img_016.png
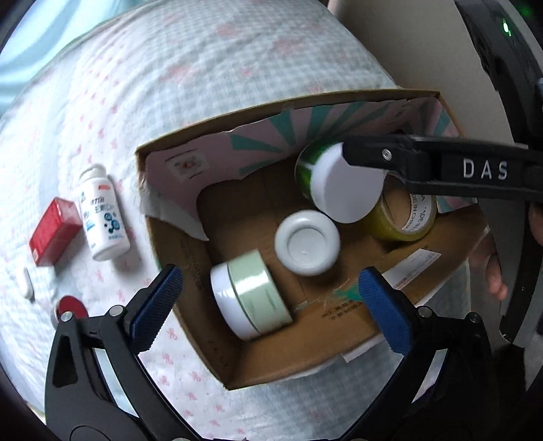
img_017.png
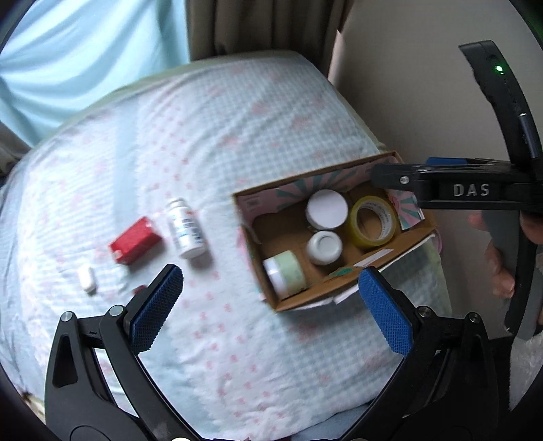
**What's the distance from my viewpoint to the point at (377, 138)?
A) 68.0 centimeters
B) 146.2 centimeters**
A

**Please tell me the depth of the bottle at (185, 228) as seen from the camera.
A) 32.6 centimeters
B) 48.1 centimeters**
A

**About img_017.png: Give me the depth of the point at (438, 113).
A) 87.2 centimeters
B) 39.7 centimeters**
B

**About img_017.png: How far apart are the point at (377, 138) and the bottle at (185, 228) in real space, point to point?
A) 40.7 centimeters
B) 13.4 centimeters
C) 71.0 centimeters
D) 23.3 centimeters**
C

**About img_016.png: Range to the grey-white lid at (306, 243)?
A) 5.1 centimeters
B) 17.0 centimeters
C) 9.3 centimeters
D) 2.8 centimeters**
B

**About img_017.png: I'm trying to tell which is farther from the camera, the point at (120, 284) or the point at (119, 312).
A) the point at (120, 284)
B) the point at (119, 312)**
A

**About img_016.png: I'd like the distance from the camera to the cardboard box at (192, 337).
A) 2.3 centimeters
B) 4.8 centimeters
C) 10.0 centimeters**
C

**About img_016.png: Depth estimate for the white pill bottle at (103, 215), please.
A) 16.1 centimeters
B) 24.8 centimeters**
A

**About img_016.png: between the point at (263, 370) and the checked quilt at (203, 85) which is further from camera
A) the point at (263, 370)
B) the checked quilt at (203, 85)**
B

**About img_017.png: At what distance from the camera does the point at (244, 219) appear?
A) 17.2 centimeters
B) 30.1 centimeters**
B

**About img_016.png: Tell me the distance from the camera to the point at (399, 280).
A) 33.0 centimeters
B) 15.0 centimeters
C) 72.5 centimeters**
B

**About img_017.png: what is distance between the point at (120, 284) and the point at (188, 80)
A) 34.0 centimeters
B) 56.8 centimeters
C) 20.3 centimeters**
B

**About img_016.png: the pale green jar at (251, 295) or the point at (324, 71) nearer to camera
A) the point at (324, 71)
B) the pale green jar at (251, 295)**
B

